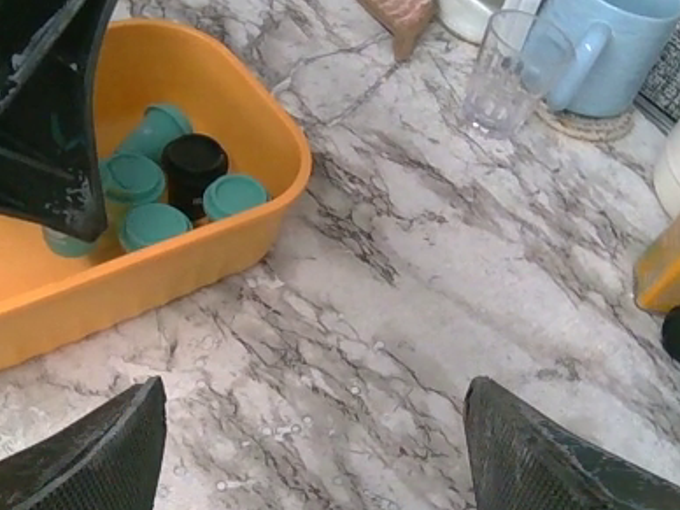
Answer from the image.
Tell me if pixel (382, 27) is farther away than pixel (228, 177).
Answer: yes
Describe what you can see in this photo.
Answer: A surface with a grey and white marble pattern holds a yellow-orange bin containing several small containers with green lids and one black one. At the top right are a clear glass and a light blue mug, with part of a yellow object at the right edge. Dark, ridged gripper fingers show at the bottom corners, and another dark object covers part of the bin at the upper left.
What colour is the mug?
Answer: The mug is light blue.
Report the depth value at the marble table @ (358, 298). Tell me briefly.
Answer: The camera is 39.8 cm from the marble table @ (358, 298).
